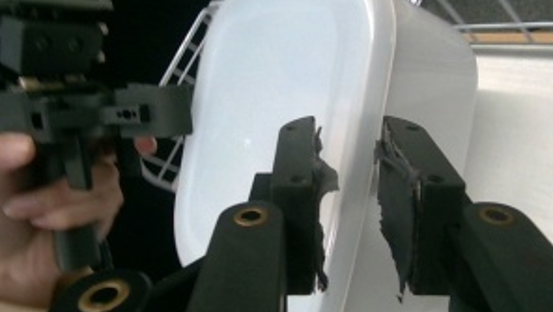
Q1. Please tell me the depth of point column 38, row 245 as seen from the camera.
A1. 26.9 centimeters

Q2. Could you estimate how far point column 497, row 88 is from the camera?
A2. 34.6 centimeters

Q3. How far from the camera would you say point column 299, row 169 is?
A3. 8.0 centimeters

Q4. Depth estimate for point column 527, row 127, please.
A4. 31.7 centimeters

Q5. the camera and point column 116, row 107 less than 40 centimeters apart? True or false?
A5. True

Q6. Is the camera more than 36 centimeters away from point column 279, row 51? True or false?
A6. False

